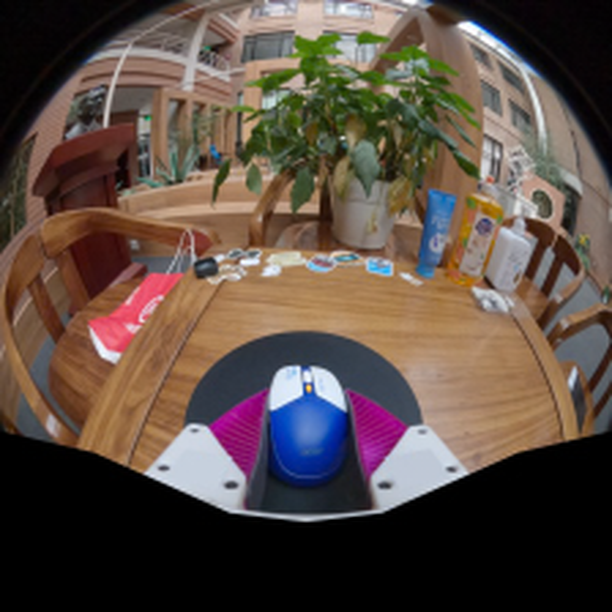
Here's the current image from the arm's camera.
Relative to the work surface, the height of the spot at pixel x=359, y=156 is 7.2 inches.
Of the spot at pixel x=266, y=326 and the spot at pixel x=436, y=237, the spot at pixel x=266, y=326 is lower.
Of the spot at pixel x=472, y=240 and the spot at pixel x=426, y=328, the spot at pixel x=426, y=328 is lower.
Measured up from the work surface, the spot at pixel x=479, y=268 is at 1.7 inches.
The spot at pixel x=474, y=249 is 3.0 inches above the work surface.
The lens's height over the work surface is 7.7 inches.
